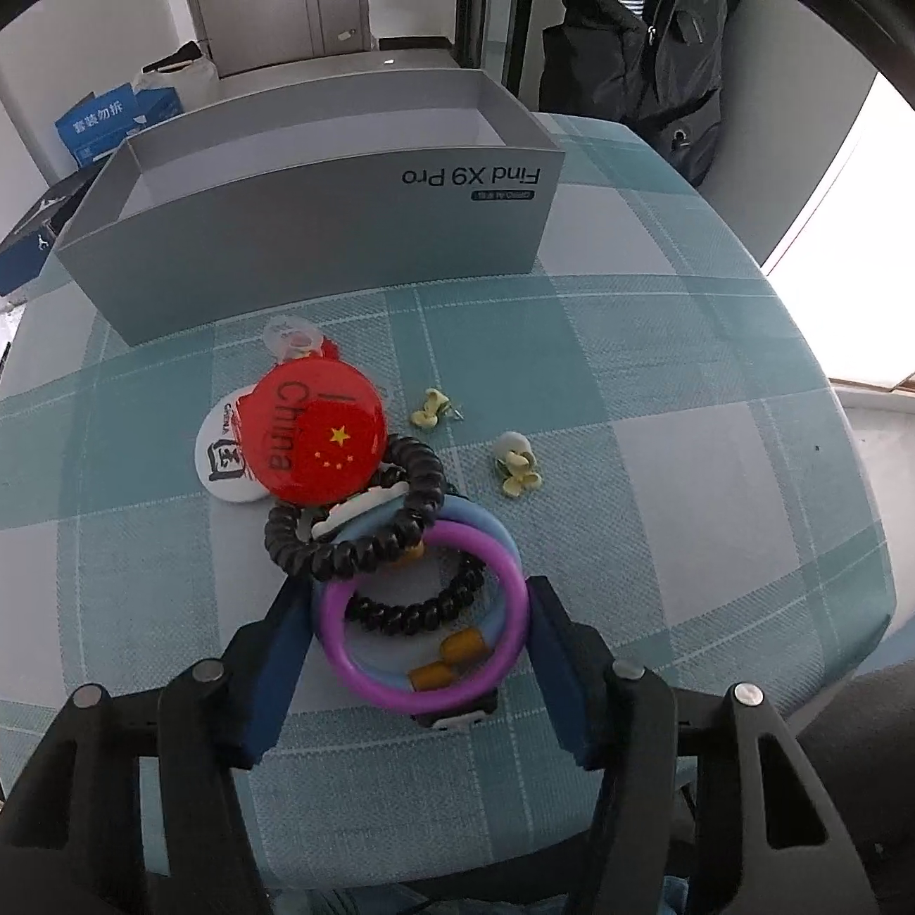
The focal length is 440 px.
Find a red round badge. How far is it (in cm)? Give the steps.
Position in the image: (312, 421)
Opposite edges: (309, 358), (314, 504)
Size in pixels = √((314 − 309)² + (504 − 358)²) = 146 px
Real size ≈ 3.8 cm
Depth = focal length × real size / size in pixels = 440 × 3.8 / 146 = 11.5 cm
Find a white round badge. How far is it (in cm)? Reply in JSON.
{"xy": [218, 459], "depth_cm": 13.3}
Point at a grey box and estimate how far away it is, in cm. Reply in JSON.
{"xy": [347, 182], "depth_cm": 11.1}
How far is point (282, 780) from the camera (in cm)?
10.4
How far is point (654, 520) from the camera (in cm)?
13.1
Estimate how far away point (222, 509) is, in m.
0.133
